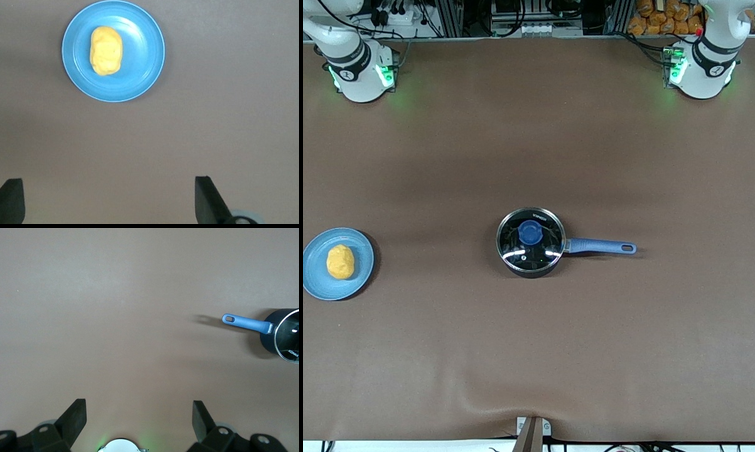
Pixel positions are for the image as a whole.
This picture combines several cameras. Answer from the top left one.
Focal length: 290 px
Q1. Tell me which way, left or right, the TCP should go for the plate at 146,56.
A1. I'm going with right.

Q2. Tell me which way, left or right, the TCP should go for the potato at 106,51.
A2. I'm going with left.

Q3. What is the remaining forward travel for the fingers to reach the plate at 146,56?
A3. 41.4 cm in the pointing direction.

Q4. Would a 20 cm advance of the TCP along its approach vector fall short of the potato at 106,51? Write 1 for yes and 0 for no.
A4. 1

